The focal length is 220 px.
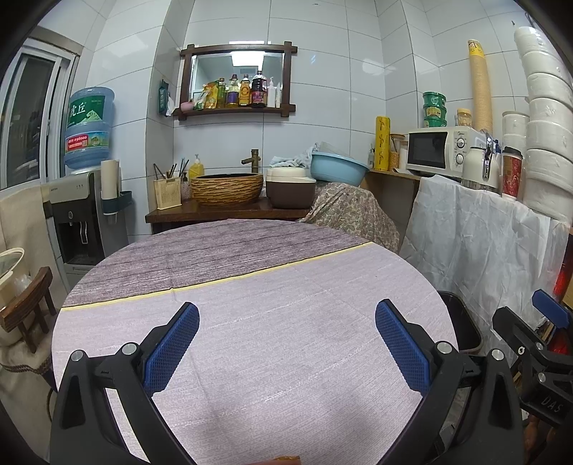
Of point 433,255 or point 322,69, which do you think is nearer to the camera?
point 433,255

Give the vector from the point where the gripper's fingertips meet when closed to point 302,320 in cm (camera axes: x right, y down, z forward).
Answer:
(2.2, 8.3, 17.5)

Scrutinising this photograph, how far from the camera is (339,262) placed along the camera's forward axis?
48.9 cm

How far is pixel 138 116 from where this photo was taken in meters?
0.759

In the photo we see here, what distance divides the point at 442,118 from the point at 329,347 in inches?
49.14

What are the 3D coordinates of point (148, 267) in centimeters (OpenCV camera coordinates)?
(-30.7, 6.1, 41.2)

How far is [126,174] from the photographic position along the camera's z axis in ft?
2.782

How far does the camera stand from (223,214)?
3.076 ft

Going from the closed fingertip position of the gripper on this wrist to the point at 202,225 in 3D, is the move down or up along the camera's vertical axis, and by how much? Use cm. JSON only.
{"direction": "up", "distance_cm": 8.1}

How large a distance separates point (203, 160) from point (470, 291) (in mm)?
1515

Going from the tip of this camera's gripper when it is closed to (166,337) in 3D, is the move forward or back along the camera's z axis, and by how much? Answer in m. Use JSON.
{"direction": "back", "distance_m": 0.057}

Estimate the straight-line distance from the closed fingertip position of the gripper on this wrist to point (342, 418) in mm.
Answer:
153

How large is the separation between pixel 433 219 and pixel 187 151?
4.613 ft

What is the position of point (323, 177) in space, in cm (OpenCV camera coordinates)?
(18.4, -32.0, 109.8)

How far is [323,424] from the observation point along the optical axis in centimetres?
15.2

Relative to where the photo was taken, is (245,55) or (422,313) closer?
(422,313)

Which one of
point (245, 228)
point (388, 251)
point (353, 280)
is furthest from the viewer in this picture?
point (245, 228)

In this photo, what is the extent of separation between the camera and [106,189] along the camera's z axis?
66.6 centimetres

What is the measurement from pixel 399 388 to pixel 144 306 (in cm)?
38.5

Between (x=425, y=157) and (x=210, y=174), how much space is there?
1259 mm

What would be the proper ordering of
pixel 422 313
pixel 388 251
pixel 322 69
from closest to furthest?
pixel 422 313, pixel 388 251, pixel 322 69

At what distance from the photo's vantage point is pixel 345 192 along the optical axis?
1000mm

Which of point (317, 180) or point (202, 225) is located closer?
point (202, 225)

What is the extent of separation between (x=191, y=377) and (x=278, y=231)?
514 mm

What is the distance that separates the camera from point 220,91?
1057mm

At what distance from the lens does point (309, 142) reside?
4.355 ft

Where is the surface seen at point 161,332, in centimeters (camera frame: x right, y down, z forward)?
(-5.3, 3.9, 7.5)
